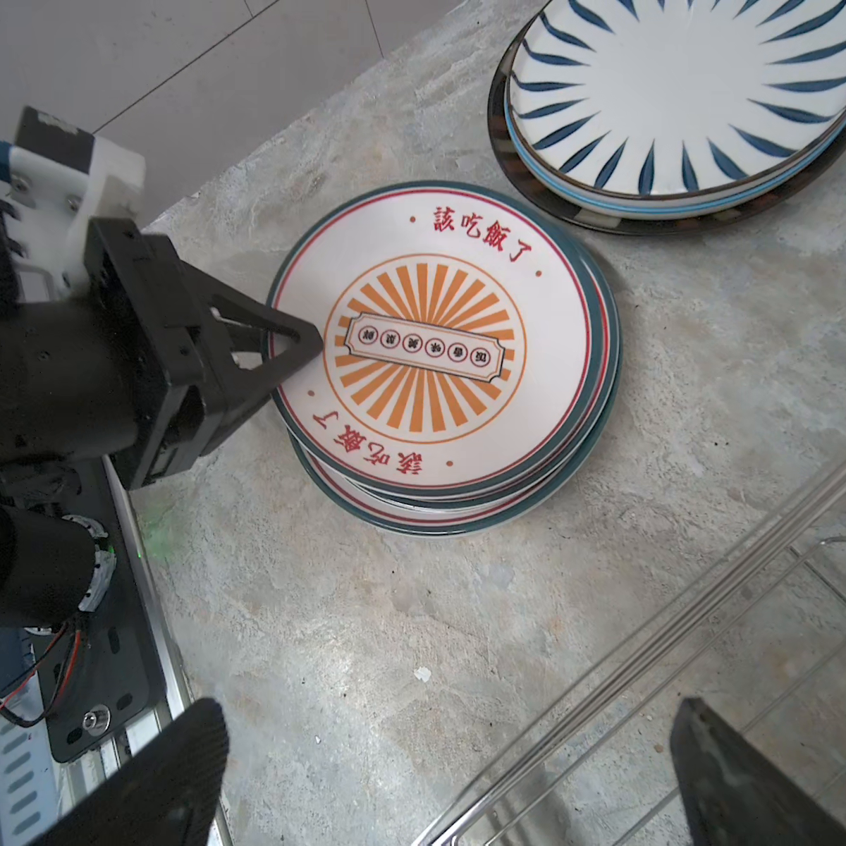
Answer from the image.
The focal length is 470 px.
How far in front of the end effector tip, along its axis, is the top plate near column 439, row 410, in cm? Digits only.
18.9

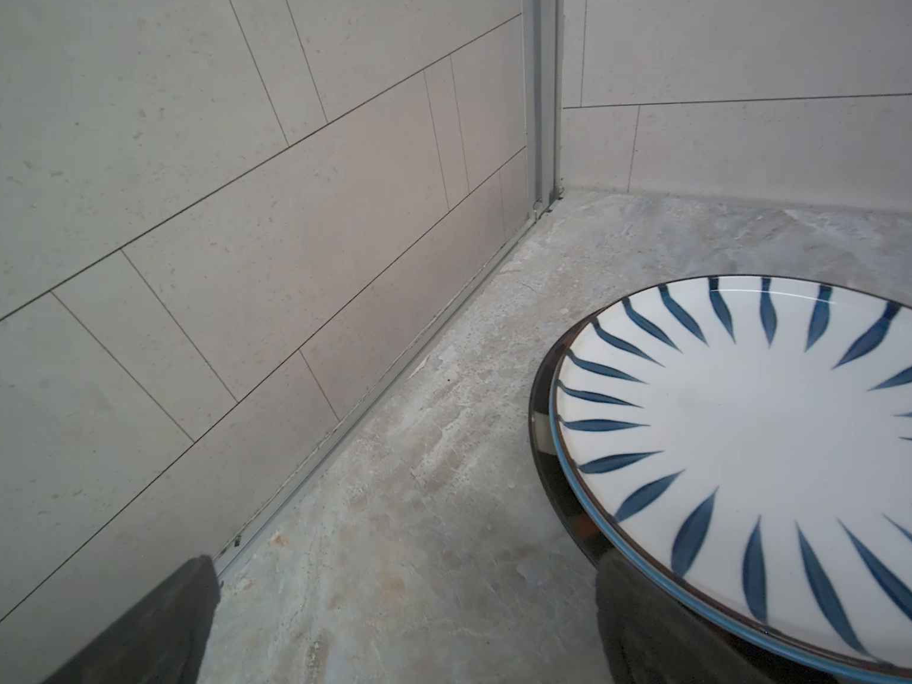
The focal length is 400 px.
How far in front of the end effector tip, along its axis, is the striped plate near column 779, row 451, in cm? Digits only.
8.2

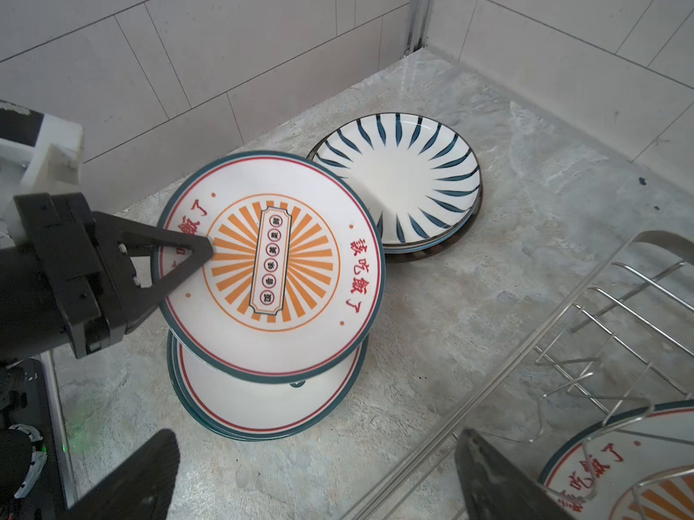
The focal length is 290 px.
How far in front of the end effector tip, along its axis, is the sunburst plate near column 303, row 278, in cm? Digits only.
16.5

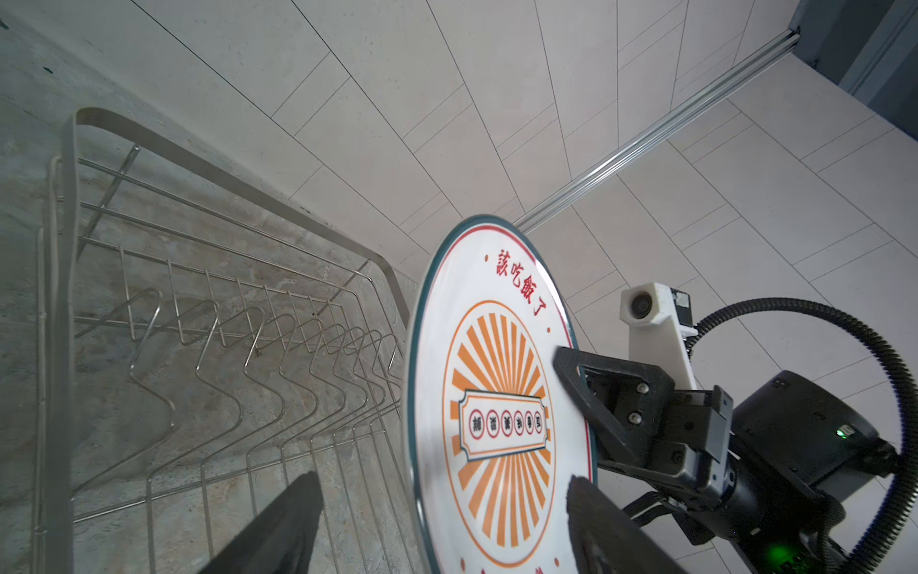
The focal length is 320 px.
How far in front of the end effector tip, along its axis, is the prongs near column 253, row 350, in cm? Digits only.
19.3

